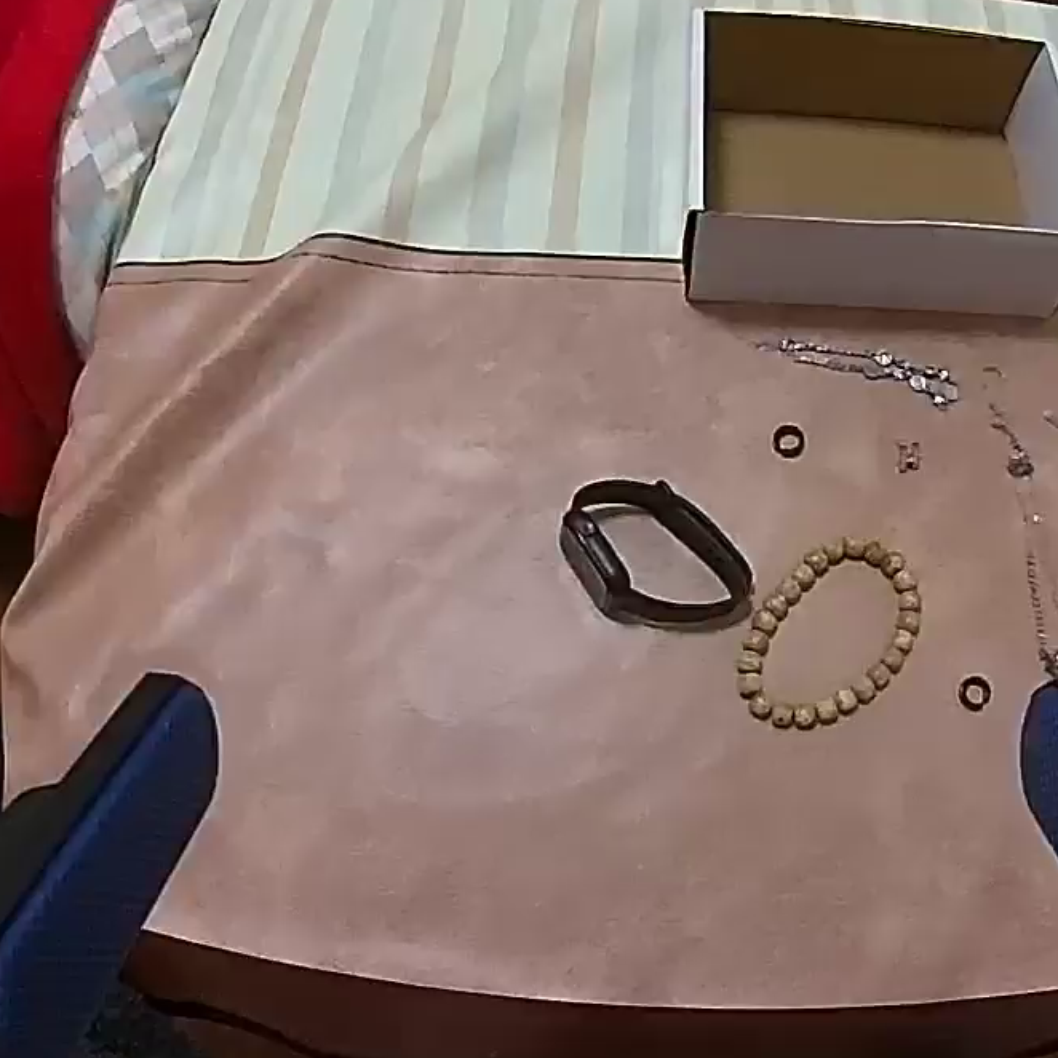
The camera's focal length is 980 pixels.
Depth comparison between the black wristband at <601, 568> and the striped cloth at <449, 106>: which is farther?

the striped cloth

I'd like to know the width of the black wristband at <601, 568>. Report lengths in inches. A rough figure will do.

3 in

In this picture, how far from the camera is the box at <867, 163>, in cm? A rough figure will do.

48 cm

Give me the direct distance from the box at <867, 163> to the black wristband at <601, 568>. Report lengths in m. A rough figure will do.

0.25 m

